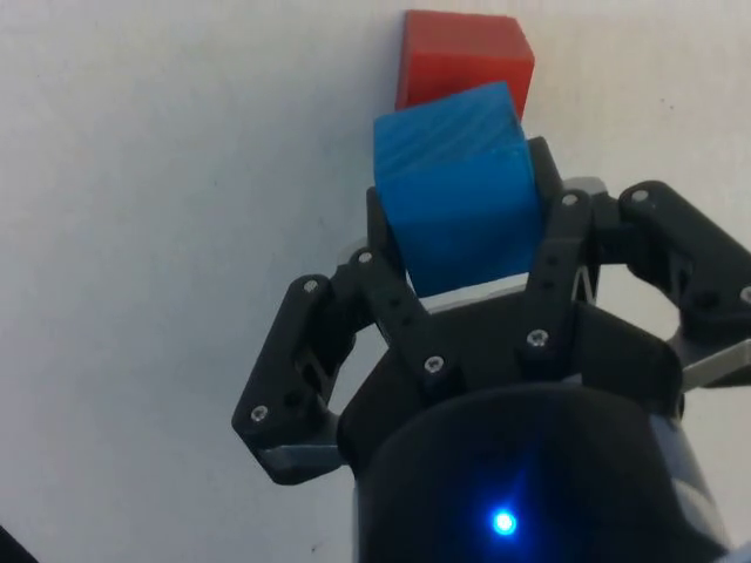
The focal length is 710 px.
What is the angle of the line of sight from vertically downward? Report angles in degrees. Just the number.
38
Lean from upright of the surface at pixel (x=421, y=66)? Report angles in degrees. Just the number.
87
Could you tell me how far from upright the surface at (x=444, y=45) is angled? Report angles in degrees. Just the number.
2
